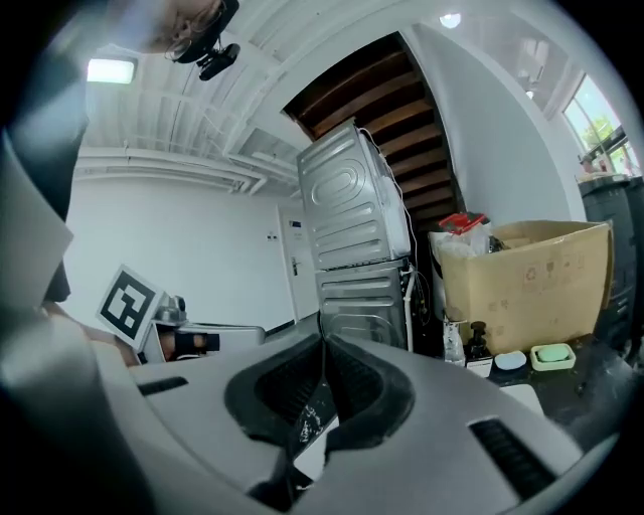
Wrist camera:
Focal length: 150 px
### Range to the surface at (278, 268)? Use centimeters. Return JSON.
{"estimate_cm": 239}

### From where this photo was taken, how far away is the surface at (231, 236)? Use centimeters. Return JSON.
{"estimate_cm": 192}

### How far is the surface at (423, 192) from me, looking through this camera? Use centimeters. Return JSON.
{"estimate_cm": 169}

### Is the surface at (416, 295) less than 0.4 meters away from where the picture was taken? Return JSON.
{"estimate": false}

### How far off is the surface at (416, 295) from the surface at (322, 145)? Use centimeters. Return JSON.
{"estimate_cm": 105}

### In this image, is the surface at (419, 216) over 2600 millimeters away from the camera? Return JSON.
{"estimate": false}

